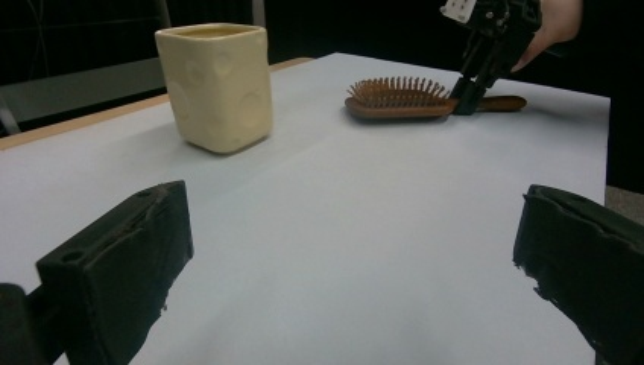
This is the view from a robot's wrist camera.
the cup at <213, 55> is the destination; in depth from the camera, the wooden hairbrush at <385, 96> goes closer
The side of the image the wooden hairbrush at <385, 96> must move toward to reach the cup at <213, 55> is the left.
